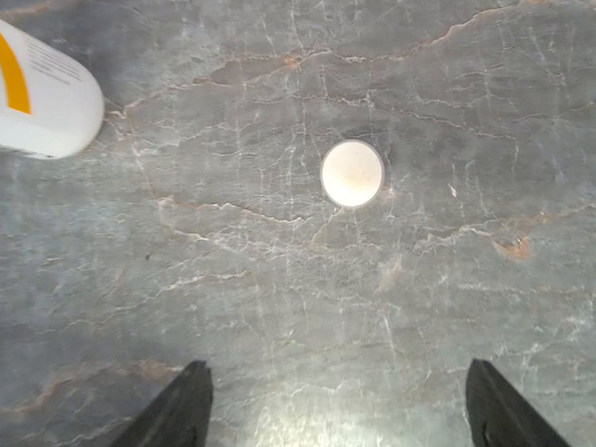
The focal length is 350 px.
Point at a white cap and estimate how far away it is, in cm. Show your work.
Location: (351, 173)
Opposite edges: (327, 194), (376, 152)
Size in the image = √((376 − 327)² + (194 − 152)²) = 65 px
True size ≈ 3.9 cm
Distance from the camera = focal length × true size ÷ size in the image = 350 × 3.9 ÷ 65 = 21.0 cm
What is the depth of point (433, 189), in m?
0.215
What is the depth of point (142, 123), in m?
0.241
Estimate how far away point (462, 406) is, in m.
0.202
